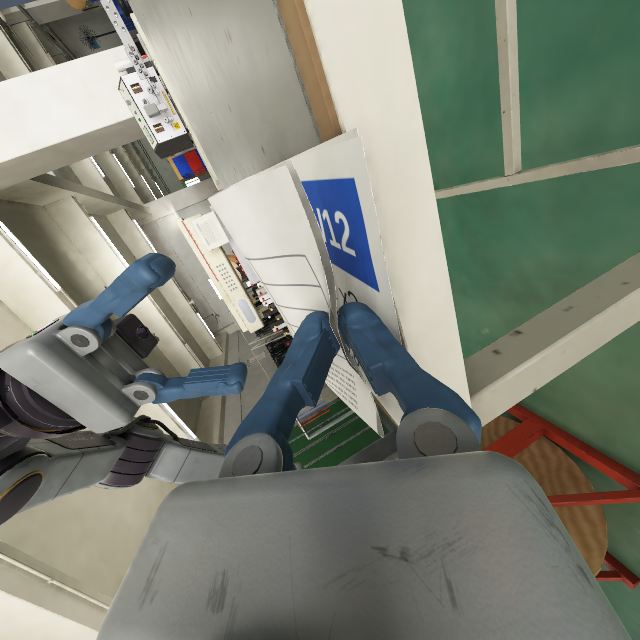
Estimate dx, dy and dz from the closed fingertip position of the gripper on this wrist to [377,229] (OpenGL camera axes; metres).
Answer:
(0.007, 0.028, 0.052)

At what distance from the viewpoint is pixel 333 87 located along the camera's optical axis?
2.54 inches

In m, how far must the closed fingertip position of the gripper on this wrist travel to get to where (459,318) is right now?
1.294

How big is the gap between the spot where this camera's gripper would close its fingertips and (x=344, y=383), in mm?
51

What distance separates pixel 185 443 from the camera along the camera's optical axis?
443 mm

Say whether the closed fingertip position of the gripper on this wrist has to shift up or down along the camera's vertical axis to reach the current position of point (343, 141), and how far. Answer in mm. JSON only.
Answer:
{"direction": "up", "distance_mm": 51}

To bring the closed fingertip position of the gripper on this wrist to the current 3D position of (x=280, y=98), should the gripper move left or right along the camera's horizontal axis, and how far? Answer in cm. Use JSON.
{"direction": "left", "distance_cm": 2.4}

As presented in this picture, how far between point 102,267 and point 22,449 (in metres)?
7.139

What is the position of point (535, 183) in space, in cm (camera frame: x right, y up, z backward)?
(59.0, 37.4, -67.5)

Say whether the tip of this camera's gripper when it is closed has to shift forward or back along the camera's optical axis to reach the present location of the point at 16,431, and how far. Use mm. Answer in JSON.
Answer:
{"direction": "forward", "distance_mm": 19}

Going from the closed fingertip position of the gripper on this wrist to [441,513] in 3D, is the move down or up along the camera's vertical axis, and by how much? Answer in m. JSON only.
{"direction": "down", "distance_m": 0.026}

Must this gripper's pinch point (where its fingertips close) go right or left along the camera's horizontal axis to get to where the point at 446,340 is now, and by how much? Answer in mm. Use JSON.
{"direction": "right", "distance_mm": 45}

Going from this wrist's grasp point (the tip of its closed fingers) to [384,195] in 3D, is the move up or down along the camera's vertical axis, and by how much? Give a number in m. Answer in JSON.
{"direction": "up", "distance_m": 0.041}

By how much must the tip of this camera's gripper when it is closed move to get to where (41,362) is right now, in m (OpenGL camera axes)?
(-0.158, -0.021, -0.009)

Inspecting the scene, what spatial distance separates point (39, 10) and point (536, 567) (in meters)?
14.399

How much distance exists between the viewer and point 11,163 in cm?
291.3

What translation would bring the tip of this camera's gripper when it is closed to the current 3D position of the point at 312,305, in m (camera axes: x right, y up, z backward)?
(-0.013, 0.009, -0.005)

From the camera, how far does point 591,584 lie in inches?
1.11

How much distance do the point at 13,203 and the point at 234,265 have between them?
4.040 m

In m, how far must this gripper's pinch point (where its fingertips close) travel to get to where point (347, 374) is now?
0.041
